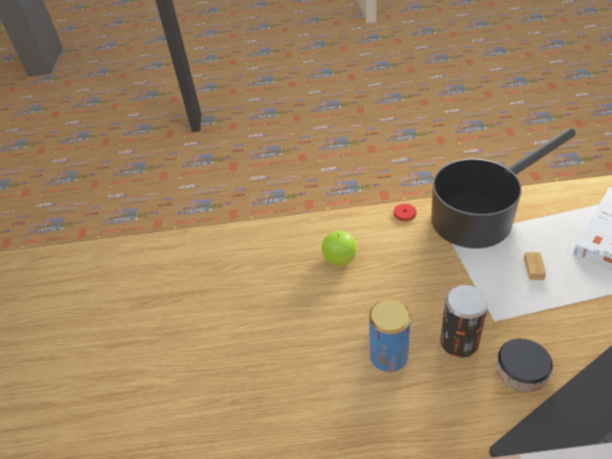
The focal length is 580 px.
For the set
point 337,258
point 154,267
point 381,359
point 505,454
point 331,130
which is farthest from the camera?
point 331,130

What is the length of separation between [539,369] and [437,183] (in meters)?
0.434

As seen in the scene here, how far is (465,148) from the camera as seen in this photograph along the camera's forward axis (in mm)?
2577

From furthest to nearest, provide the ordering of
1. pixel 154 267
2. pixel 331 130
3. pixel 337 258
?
pixel 331 130 → pixel 154 267 → pixel 337 258

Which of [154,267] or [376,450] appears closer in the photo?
[376,450]

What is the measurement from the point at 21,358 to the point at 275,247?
522 millimetres

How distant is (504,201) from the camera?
122.1cm

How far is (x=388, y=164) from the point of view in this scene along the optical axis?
8.350 feet

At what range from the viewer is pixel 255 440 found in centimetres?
92.1

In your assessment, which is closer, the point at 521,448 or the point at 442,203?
the point at 521,448

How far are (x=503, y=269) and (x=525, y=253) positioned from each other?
0.051m

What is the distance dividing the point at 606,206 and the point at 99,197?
6.757 ft

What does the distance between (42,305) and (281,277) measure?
479mm

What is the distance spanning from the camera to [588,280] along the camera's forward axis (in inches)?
42.51

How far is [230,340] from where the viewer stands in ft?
3.471

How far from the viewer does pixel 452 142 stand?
2.613 metres

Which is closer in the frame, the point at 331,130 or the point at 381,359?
the point at 381,359

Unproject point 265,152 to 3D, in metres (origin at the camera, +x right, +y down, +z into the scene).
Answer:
(-0.188, -0.355, 2.685)

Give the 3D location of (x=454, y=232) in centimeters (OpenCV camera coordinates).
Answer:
(29.3, 0.7, 114.8)

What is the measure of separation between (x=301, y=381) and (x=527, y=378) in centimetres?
36.4

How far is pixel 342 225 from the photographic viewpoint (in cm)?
124.1

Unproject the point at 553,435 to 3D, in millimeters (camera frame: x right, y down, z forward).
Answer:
(371, 309, 873)

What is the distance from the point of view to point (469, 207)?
123.7cm
